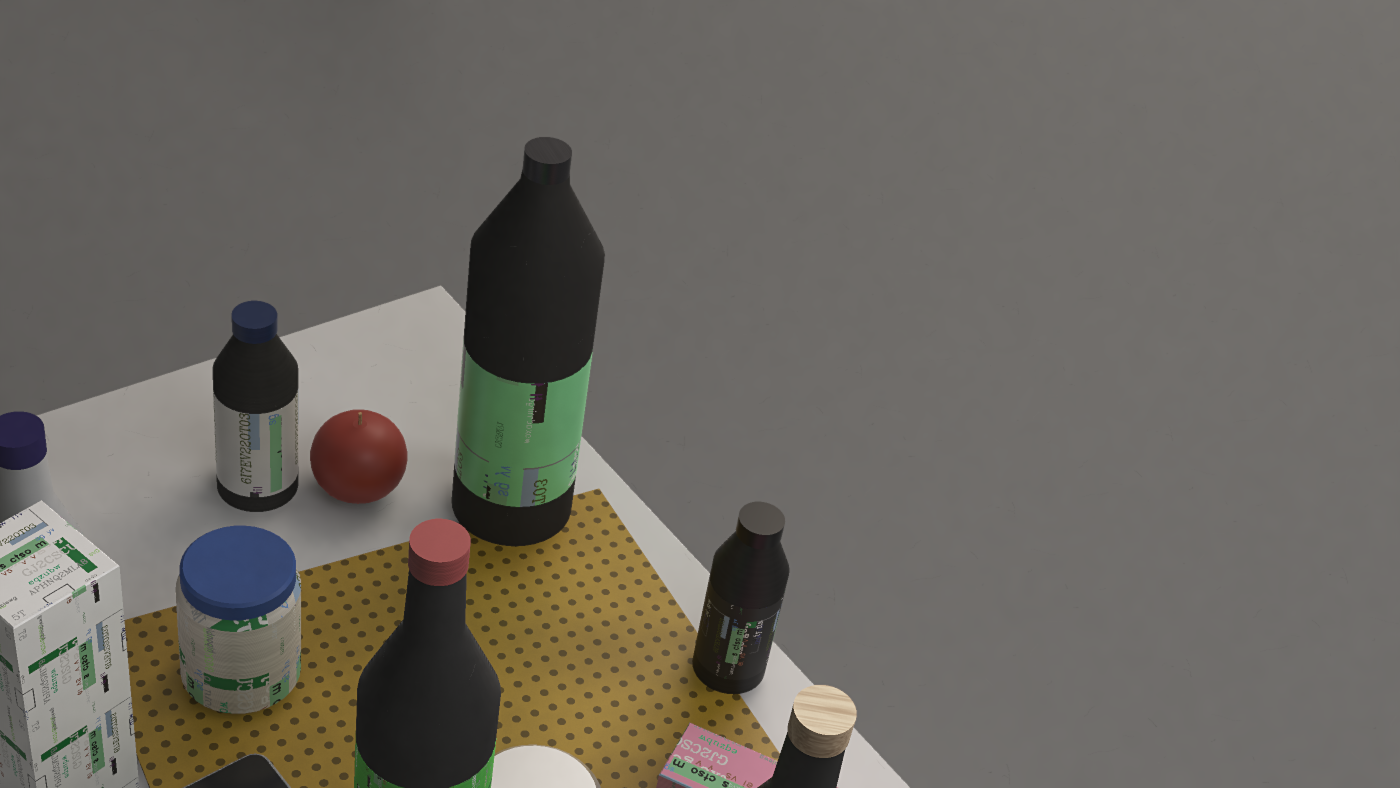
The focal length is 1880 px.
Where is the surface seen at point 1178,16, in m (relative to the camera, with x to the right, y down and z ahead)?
(0.980, -0.773, 3.848)

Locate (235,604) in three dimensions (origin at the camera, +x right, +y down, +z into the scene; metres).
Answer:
(-0.281, 0.127, 1.135)

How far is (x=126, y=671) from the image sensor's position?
1.066m

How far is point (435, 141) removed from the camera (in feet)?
10.294

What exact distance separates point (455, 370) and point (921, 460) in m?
1.324

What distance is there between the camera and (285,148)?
3.063 m

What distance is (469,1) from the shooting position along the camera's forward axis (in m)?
3.498

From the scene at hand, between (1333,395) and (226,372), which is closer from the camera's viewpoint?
(226,372)

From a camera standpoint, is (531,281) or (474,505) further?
(474,505)

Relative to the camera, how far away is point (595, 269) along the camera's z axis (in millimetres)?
1217

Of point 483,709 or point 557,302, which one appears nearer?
point 483,709

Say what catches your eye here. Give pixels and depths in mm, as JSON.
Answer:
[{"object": "bottle", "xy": [256, 413], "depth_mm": 1280}]

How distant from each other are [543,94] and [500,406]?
2.104 metres

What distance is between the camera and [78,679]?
103.5 cm

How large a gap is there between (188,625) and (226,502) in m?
0.201

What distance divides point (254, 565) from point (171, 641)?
0.122m

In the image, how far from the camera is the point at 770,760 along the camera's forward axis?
1.185 metres

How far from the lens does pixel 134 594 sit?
1.268 m
